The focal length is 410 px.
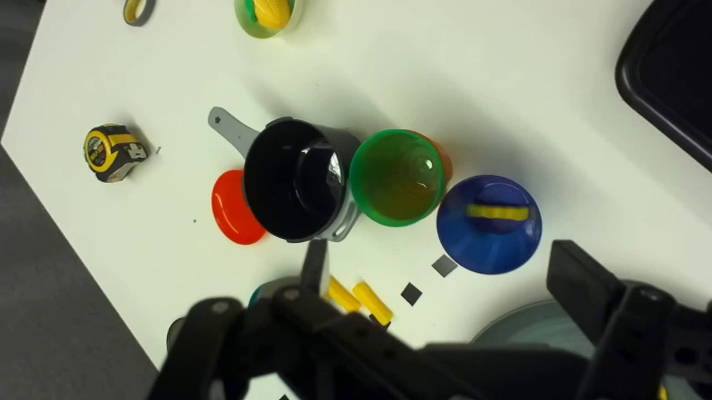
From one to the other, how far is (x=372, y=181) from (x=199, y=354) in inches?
10.72

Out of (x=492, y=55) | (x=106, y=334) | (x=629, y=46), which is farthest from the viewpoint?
(x=106, y=334)

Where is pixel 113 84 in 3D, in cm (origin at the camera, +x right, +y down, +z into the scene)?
(-35.8, -17.0, 59.9)

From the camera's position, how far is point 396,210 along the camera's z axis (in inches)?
13.89

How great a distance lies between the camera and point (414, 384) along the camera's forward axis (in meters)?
0.07

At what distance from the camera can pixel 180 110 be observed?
0.55m

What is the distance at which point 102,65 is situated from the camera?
1.984 feet

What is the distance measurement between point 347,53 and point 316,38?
42 millimetres

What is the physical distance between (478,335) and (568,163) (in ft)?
0.60

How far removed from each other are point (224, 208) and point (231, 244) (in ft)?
0.19

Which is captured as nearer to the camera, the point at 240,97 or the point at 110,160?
the point at 240,97

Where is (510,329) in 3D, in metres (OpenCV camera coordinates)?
(0.141, 0.119, 0.376)

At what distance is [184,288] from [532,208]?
505mm

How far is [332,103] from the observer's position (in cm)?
43.9

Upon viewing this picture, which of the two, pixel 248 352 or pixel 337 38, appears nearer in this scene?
pixel 248 352

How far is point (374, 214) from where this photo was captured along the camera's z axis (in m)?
0.34

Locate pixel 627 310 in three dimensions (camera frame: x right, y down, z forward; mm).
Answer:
(66, 27, 100)

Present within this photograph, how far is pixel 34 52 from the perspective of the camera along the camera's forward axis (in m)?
0.68

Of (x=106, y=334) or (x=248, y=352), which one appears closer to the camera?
(x=248, y=352)

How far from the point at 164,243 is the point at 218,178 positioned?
159 millimetres

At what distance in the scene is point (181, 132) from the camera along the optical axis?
1.809 feet

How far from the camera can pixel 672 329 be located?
0.10 m

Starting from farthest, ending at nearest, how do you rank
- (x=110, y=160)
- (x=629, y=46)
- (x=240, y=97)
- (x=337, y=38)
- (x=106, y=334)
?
(x=106, y=334)
(x=110, y=160)
(x=240, y=97)
(x=337, y=38)
(x=629, y=46)
